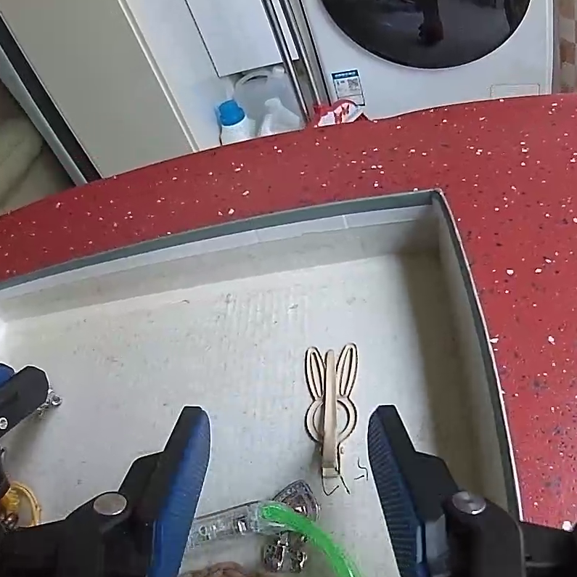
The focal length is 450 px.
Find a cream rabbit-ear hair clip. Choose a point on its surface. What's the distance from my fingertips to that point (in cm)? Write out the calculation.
Where the fingertips would meet: pixel (289, 430), depth ~ 12.9 cm
Cream rabbit-ear hair clip: pixel (332, 415), depth ~ 16.8 cm
Forward = object depth - fingertip depth = 16.8 - 12.9 = 3.9 cm
Right of the fingertips ~ 1.7 cm
Down from the fingertips ~ 0.5 cm
Distance = sqrt(forward**2 + right**2 + down**2) = sqrt(3.9**2 + 1.7**2 + 0.5**2) = 4.3 cm
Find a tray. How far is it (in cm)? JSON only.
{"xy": [211, 317], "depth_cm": 21.8}
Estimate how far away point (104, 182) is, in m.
0.349
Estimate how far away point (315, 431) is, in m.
0.166
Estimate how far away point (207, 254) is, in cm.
21.5
